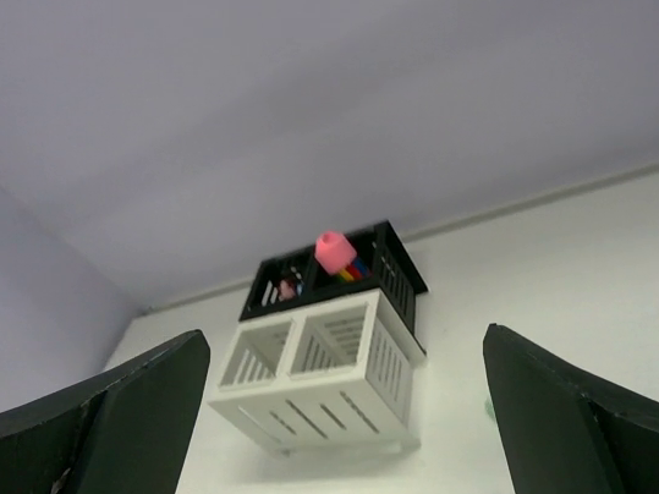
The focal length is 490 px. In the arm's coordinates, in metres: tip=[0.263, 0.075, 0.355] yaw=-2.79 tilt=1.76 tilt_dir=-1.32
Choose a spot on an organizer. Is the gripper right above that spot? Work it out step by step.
Organizer: at (317, 376)
Where the gripper would land: below the picture
Error right in the picture ~ -0.143 m
Error up in the picture ~ 0.187 m
Picture right, in the arm's axes = (cos(yaw), sin(yaw)) = (cos(-2.79), sin(-2.79)) = (-0.939, -0.344)
Picture up, in the arm's axes = (-sin(yaw), cos(yaw)) = (0.344, -0.939)
Move = error right * picture right + error up * picture up = -0.143 * (-0.939, -0.344) + 0.187 * (0.344, -0.939) = (0.199, -0.126) m
Target = tip + move = (0.263, 0.075) + (0.199, -0.126) = (0.462, -0.051) m
Distance to move = sqrt(0.199**2 + (-0.126)**2) = 0.236 m
Lined up (within 0.02 m)? 0.236 >= 0.02, so no
